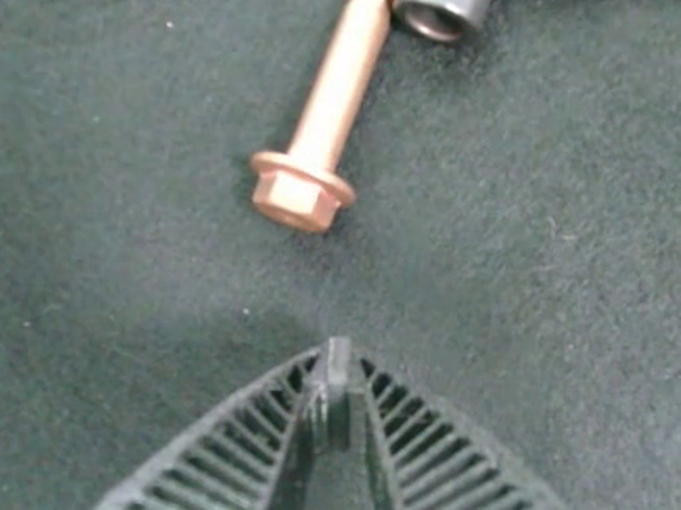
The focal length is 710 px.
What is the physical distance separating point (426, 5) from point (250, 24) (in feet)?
0.13

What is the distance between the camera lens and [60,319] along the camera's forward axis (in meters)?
0.15

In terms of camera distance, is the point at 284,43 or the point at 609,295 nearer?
the point at 609,295

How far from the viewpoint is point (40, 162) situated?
0.16m

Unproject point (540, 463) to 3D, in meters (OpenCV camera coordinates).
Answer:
(0.037, 0.039, 0.128)

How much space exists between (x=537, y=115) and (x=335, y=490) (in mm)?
83

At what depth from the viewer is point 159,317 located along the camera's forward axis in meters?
0.15

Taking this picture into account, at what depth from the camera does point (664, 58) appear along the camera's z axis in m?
0.14

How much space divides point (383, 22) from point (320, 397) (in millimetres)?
75

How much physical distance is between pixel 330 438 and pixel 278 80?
0.07 metres

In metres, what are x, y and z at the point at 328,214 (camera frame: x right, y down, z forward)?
(-0.002, -0.008, 0.134)

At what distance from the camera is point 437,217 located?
140mm

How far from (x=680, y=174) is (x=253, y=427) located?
0.09 meters

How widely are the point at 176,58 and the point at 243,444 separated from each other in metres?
0.09

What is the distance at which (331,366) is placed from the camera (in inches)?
4.81

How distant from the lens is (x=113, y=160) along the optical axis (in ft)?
0.51

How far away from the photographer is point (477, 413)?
0.433 ft

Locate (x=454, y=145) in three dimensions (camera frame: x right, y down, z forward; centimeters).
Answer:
(2.3, -2.2, 14.1)

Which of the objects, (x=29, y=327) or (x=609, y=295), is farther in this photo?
(x=29, y=327)

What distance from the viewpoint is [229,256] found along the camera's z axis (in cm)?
14.7
